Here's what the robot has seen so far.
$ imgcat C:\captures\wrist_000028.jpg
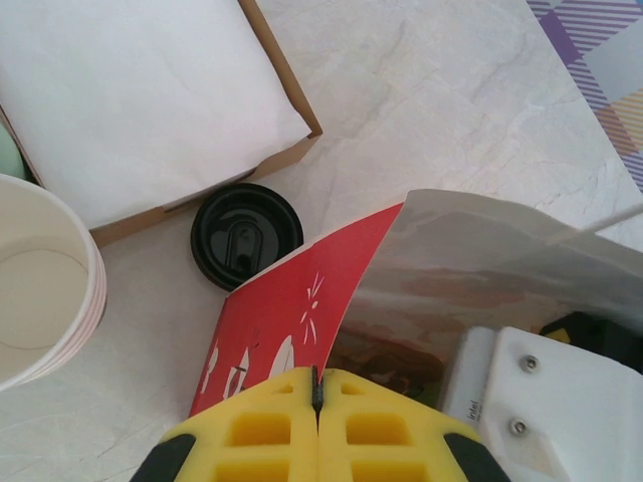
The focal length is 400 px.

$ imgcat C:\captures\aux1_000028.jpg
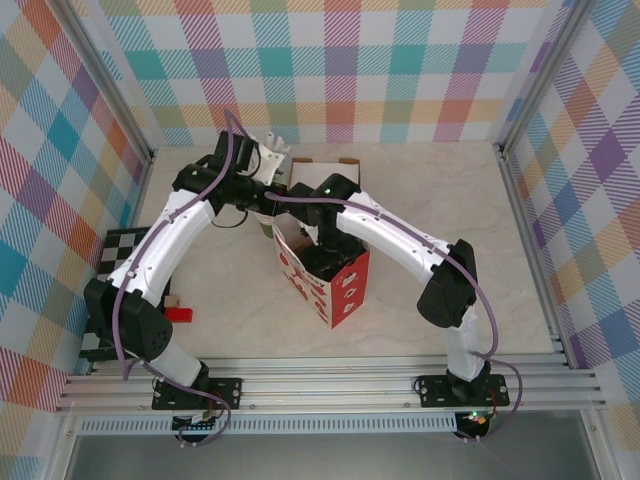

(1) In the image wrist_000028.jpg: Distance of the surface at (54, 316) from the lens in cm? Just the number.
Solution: 24.7
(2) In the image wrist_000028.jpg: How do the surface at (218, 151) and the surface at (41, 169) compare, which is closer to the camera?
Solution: surface at (41, 169)
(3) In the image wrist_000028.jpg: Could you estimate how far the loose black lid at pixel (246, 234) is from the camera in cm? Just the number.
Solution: 32.6
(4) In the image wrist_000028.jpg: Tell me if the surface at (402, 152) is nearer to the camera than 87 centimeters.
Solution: Yes
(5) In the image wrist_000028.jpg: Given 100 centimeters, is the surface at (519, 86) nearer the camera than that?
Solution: Yes
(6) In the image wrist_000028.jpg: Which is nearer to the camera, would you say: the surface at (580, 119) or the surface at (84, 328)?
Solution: surface at (84, 328)
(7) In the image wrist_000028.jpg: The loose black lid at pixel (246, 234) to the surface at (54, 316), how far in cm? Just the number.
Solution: 14.4
